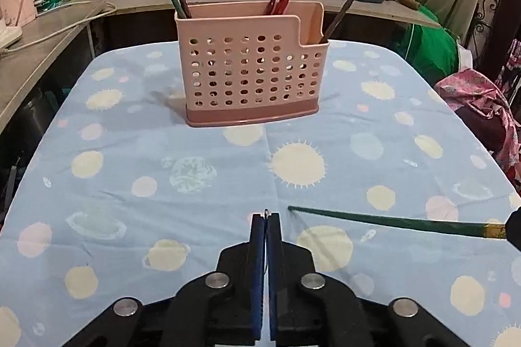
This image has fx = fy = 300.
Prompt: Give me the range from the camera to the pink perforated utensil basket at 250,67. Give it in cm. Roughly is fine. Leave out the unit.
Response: 34

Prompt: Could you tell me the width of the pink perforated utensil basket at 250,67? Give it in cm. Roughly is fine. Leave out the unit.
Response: 18

